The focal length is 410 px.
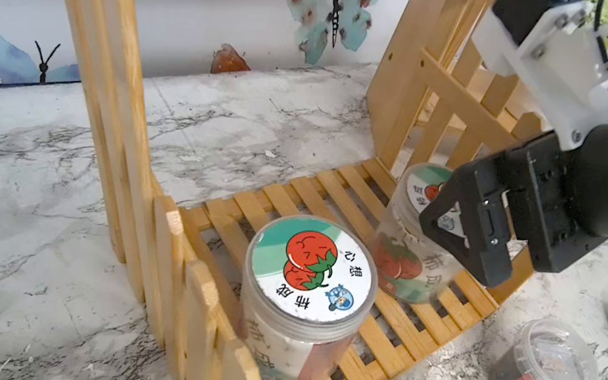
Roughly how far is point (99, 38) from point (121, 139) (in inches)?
1.73

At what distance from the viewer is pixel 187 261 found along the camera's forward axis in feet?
0.602

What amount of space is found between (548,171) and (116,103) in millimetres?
200

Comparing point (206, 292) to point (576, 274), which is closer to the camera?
point (206, 292)

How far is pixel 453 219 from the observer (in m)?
0.236

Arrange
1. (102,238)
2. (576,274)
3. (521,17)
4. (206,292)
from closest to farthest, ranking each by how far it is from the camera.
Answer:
(206,292)
(521,17)
(102,238)
(576,274)

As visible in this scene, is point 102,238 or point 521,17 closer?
point 521,17

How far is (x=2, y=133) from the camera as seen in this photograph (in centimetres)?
41.4

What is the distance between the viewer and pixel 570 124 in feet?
0.644

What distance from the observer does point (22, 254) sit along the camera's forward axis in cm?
33.6

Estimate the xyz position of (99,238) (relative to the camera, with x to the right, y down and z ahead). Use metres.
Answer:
(-0.165, 0.041, 0.360)

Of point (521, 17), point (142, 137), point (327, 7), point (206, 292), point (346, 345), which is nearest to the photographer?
point (206, 292)

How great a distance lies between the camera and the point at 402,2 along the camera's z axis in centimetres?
66.4

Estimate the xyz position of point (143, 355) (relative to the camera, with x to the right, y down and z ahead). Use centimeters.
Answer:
(-11.4, 11.3, 29.9)

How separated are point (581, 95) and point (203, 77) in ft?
1.437

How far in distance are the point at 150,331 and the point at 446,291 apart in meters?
0.257

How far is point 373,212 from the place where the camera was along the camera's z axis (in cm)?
43.5

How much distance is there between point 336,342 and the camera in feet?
0.784

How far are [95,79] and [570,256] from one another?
9.58 inches

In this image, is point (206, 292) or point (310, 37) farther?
point (310, 37)

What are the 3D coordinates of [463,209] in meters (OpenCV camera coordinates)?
(0.084, 0.010, 0.209)

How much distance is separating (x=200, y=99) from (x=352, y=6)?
26.1 centimetres

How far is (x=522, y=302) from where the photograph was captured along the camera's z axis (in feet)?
1.359
